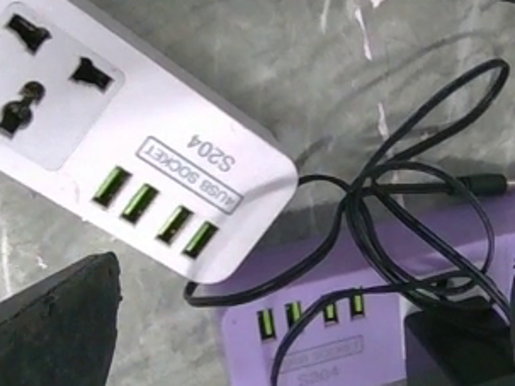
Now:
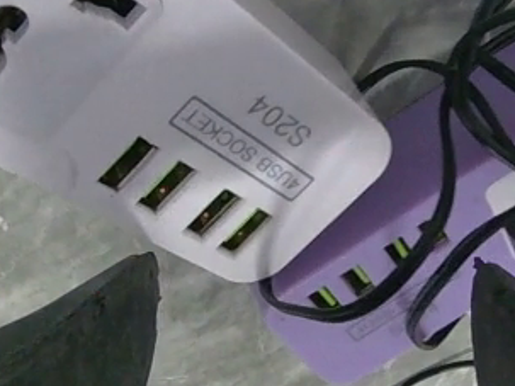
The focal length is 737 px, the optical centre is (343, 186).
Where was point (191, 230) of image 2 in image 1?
[160, 238]
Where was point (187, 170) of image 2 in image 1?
[152, 191]
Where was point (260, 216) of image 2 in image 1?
[208, 228]
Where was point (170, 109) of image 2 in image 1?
[135, 145]
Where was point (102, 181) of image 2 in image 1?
[96, 199]
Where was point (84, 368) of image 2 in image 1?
on the gripper
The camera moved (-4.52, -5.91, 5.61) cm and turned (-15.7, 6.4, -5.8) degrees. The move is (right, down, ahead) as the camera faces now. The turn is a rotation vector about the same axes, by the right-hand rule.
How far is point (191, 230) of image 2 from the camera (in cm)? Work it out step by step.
Same point in image 1: (160, 238)
Lens distortion: small
Corrected for the turn = (160, 238) rotated by (15.7, -6.4, 5.8) degrees = (70, 8)
Shift in y = 8 - 230 = -222 px
Pixels from centre = 8 - 186 = -178 px
Depth = (focal length * move down - pixels from centre * move ahead) / shift = (737 * (-5.91) - (-178) * 5.61) / (-222) = (-4355.67 - (-998.58)) / (-222) = -3357.09 / (-222) = 15.1 cm
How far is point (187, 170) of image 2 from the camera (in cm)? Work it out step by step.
Same point in image 1: (152, 191)
Lens distortion: small
Corrected for the turn = (152, 191) rotated by (15.7, -6.4, 5.8) degrees = (62, -45)
Shift in y = -45 - 170 = -215 px
Pixels from centre = -45 - 186 = -231 px
Depth = (focal length * move down - pixels from centre * move ahead) / shift = (737 * (-5.91) - (-231) * 5.61) / (-215) = (-4355.67 - (-1295.91)) / (-215) = -3059.76 / (-215) = 14.2 cm
